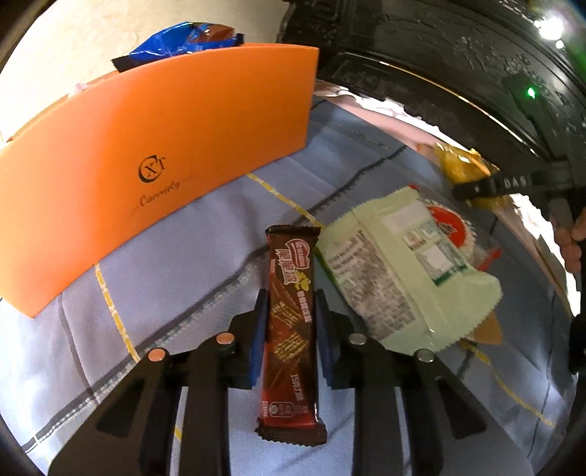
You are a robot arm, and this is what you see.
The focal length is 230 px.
> Give me the range from the camera to point column 206, row 143. Reply in plain English.
Point column 206, row 143 is at a depth of 15cm.
> How far off is point column 206, row 143 from point column 270, row 212? Reply in plain English.
Measured in 3D, the distance from point column 270, row 212 to point column 206, row 143 is 7cm.
> How far back from the lens is point column 112, row 328? Reply in plain English.
The camera depth at point column 112, row 328 is 10cm.
> Is point column 387, row 290 nearer the camera than point column 263, row 148 is? (yes/no)
yes
> What's the camera's distance to point column 270, row 212? Reply in plain English.
Seen from the camera, point column 270, row 212 lies at a depth of 17cm.
